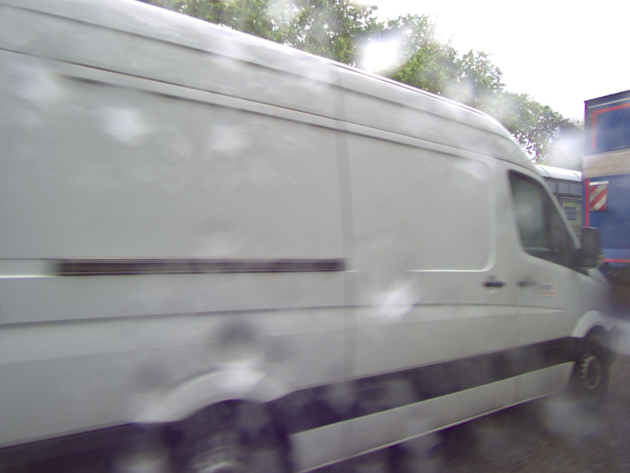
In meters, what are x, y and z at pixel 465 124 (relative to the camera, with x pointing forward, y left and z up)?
(3.08, -1.09, 0.78)

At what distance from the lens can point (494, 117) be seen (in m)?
3.20

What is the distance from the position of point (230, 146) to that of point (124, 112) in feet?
1.61

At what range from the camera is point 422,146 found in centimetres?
279

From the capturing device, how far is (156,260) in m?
1.73

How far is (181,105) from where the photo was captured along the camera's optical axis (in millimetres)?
1892

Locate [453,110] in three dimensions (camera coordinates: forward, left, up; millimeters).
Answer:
(3033, -985, 866)

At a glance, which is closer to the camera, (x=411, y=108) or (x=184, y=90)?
(x=184, y=90)

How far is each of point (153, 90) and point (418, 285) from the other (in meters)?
1.83

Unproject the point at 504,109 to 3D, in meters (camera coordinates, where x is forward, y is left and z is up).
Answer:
(3.08, -1.37, 0.88)

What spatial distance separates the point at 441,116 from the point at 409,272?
1.12 meters

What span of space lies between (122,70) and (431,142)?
1922 millimetres

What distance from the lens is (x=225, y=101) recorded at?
78.5 inches

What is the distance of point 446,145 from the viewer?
291 centimetres

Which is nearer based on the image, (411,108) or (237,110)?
(237,110)

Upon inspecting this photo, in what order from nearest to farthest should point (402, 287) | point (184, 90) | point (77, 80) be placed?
point (77, 80)
point (184, 90)
point (402, 287)

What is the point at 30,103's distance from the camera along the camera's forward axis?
1520 millimetres

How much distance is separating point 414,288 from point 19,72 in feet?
7.32

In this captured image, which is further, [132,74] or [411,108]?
[411,108]

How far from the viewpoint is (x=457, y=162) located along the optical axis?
2947 mm

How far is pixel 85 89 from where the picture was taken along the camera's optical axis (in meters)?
1.67

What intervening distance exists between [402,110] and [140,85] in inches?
64.8

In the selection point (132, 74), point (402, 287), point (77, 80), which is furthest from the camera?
point (402, 287)
